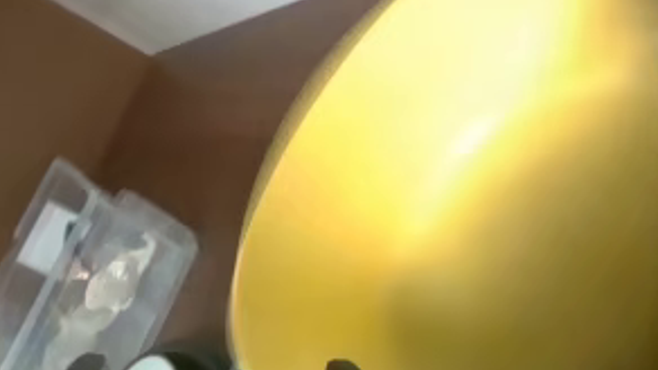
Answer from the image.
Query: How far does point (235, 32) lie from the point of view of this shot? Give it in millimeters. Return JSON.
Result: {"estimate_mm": 845}
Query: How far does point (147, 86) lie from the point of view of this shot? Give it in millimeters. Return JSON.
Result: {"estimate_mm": 1117}
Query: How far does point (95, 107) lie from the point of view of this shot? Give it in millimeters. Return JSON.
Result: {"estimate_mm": 1168}
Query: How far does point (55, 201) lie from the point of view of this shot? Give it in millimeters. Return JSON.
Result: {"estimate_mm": 855}
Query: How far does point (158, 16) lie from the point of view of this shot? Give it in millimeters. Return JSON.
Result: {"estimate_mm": 976}
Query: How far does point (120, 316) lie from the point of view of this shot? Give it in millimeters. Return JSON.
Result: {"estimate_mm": 658}
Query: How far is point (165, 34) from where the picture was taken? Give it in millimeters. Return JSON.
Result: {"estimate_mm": 1034}
